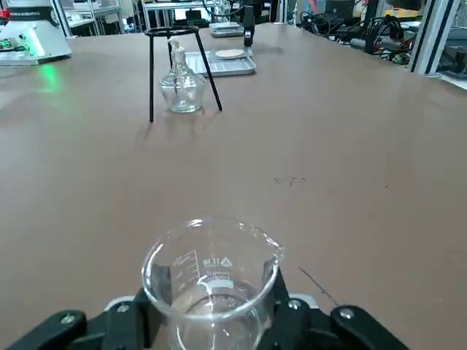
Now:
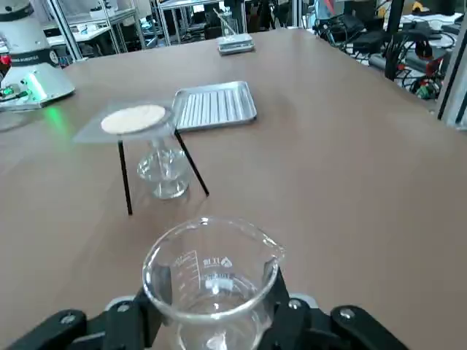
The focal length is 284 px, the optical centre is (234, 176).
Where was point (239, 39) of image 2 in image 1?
[231, 25]
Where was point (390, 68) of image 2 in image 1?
[368, 46]
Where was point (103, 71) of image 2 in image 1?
[97, 44]
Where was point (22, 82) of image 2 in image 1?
[20, 36]
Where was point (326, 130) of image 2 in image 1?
[318, 78]
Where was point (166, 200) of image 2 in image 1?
[182, 114]
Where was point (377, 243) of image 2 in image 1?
[370, 133]
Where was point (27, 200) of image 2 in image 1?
[44, 116]
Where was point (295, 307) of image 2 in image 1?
on the gripper
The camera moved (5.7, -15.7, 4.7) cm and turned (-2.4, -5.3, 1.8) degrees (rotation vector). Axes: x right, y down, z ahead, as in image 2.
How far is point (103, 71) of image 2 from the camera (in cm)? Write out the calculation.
Same point in image 1: (97, 44)
Lens distortion: small
Corrected for the turn = (97, 44) rotated by (2.4, 5.3, -1.8) degrees = (122, 39)
Disparity in y = 39 - 71 = -32 px
Pixels from centre = 39 - 176 = -137 px
Depth = (focal length × move down - pixels from centre × move ahead) / disparity = (284 × (-15.7) - (-137) × 4.7) / (-32) = (-4458.8 - (-643.9)) / (-32) = -3814.9 / (-32) = 119.2 cm
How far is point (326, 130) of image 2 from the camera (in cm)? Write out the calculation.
Same point in image 1: (318, 78)
Lens distortion: small
Corrected for the turn = (318, 78) rotated by (2.4, 5.3, -1.8) degrees = (346, 58)
Disparity in y = 58 - 130 = -72 px
Pixels from centre = 58 - 176 = -118 px
Depth = (focal length × move down - pixels from centre × move ahead) / disparity = (284 × (-15.7) - (-118) × 4.7) / (-72) = (-4458.8 - (-554.6)) / (-72) = -3904.2 / (-72) = 54.2 cm
